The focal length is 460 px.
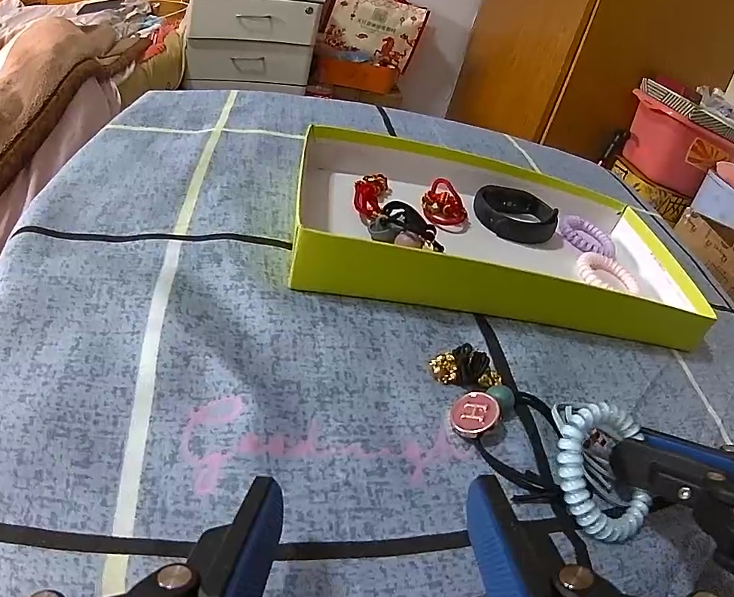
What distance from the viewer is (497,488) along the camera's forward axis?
104 mm

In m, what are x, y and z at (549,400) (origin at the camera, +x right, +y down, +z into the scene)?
(0.085, 0.045, 0.199)

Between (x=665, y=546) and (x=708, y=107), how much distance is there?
126.5 cm

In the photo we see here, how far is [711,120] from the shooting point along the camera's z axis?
0.868m

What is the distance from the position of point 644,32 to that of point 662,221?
860 millimetres

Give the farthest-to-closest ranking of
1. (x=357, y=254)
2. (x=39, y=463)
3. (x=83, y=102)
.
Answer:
1. (x=83, y=102)
2. (x=357, y=254)
3. (x=39, y=463)

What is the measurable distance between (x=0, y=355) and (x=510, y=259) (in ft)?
0.926

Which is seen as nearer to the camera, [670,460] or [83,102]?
[670,460]

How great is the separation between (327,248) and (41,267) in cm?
14.2

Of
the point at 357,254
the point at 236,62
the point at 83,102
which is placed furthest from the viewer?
the point at 236,62

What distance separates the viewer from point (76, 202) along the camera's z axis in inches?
9.46

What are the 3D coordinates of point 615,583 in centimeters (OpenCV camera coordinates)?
(9.3, 10.1, 12.8)

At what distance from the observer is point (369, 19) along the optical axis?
146.0 centimetres

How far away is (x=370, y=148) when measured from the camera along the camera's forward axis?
1.068 ft

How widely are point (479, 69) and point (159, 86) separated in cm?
109.8

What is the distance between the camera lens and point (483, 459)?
167 millimetres

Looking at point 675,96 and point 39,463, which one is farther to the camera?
point 675,96

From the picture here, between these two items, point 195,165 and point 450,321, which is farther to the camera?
point 195,165

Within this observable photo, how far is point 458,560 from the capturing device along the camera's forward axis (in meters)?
0.128

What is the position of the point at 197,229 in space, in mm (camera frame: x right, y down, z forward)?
(-92, -40, 241)

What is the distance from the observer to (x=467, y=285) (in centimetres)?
22.1

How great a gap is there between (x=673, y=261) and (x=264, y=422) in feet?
1.038

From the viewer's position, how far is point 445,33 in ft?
5.426
